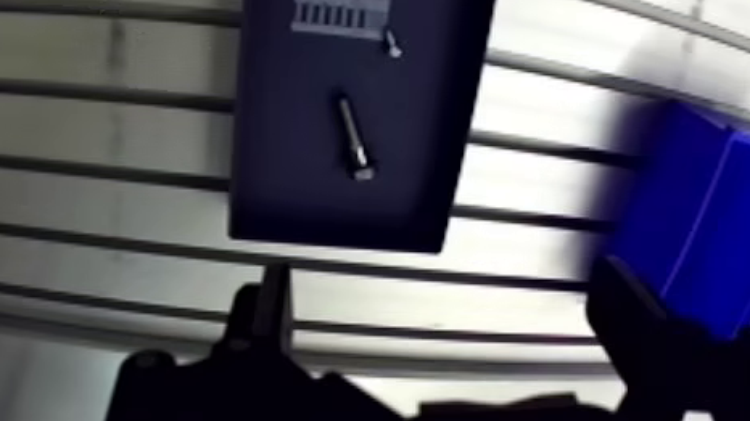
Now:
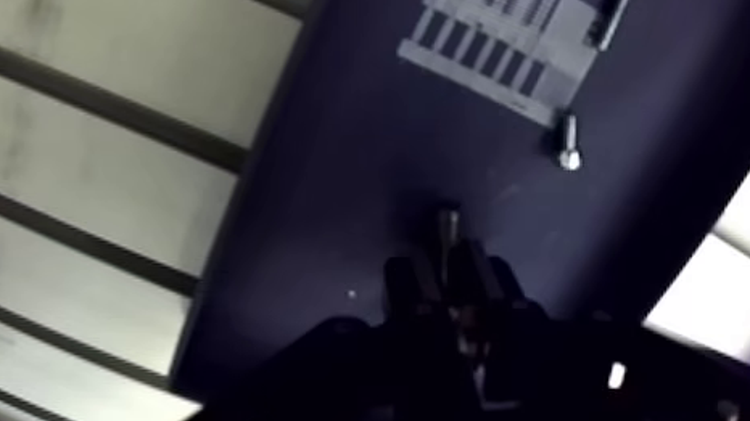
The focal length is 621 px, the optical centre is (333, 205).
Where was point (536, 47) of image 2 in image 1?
[358, 3]
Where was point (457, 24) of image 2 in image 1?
[315, 6]
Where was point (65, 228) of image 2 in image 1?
[153, 175]
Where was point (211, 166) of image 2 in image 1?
[222, 113]
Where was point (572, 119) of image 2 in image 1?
[389, 32]
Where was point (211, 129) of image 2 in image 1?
[216, 94]
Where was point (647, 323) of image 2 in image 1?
[504, 137]
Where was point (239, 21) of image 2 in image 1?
[214, 38]
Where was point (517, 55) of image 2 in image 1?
[349, 11]
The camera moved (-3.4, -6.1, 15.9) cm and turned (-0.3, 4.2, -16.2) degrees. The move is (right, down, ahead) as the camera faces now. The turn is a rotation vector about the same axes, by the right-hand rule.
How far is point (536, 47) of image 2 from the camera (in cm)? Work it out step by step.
Match in image 1: (358, 3)
Lens distortion: too large to triangulate
Depth ≈ 15.4 cm
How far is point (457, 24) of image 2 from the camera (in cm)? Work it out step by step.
Match in image 1: (315, 6)
Lens distortion: too large to triangulate
Depth ≈ 15.2 cm
